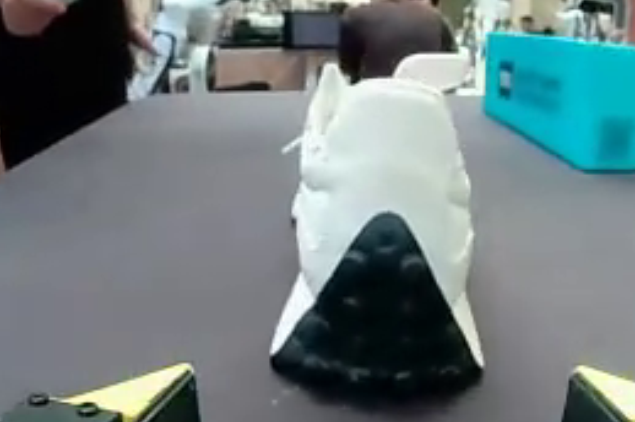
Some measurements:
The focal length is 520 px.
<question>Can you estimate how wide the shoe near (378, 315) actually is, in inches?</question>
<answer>Maybe 2.7 inches.</answer>
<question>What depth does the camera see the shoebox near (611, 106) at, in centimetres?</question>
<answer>51.8 centimetres.</answer>
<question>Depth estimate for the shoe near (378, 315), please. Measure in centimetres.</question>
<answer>Approximately 18.3 centimetres.</answer>
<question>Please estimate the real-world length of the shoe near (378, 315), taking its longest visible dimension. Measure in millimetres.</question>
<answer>I'd guess 121 millimetres.</answer>
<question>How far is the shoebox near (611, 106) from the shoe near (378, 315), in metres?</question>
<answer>The distance is about 0.438 metres.</answer>
